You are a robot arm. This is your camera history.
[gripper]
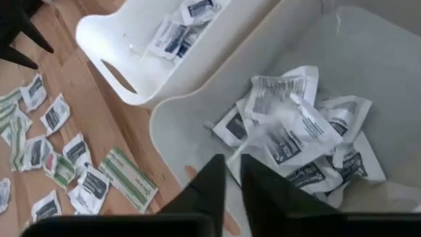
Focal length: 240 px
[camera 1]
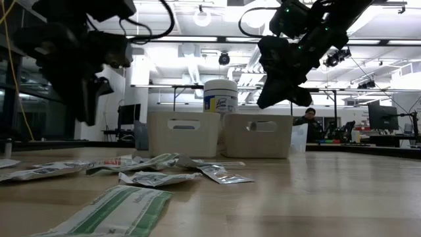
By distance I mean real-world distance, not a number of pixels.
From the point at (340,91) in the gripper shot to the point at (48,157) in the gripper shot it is 15 inches.
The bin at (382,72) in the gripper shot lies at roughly 7 inches from the camera.
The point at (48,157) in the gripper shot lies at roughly 13 inches from the camera.
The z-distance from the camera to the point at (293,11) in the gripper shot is 7 inches.
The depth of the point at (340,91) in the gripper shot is 7 inches.
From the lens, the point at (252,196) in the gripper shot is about 3 inches away.
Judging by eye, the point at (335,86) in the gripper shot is 7 inches from the camera.
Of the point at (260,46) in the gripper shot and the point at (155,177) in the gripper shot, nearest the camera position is the point at (260,46) in the gripper shot.
